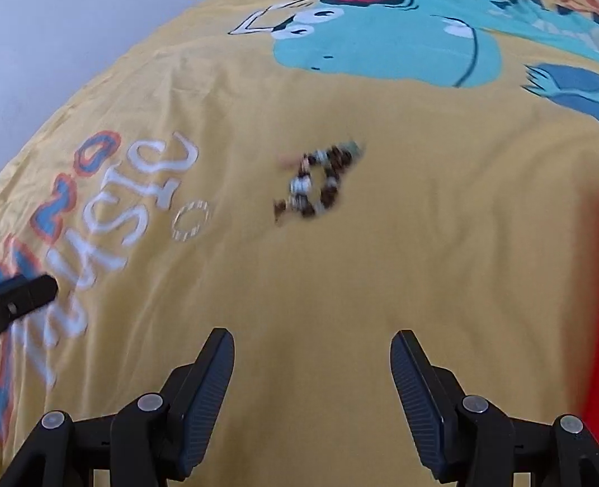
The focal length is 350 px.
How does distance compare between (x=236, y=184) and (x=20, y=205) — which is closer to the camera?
(x=236, y=184)

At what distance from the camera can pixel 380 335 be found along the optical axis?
19.3 centimetres

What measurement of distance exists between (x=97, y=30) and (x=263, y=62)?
4.588 feet

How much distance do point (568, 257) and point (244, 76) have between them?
1.349 ft

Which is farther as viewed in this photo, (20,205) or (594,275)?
(20,205)

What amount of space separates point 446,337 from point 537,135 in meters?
0.210

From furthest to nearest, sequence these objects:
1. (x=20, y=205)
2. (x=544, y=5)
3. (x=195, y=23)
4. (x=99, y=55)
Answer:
1. (x=99, y=55)
2. (x=195, y=23)
3. (x=544, y=5)
4. (x=20, y=205)

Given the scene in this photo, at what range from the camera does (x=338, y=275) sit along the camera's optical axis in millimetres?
223

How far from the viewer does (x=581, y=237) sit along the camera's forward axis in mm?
187

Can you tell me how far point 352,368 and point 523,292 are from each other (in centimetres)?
11.7

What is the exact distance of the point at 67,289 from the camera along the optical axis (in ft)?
0.856

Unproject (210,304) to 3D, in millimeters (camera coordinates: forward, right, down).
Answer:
(233, -62, 42)

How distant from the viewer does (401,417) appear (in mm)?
163

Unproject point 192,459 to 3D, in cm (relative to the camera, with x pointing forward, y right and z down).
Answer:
(6.5, -2.5, 5.0)

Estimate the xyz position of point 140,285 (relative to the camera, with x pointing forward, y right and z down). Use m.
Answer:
(0.253, -0.127, 0.033)

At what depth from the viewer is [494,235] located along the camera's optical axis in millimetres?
208

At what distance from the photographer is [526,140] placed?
0.809 ft

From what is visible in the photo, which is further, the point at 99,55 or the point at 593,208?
the point at 99,55

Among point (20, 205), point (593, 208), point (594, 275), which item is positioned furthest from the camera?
point (20, 205)

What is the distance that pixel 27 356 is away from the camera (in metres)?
0.224

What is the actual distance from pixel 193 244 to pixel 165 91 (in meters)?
0.297

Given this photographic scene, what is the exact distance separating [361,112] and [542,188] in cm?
17.9

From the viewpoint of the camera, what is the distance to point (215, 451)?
171 millimetres
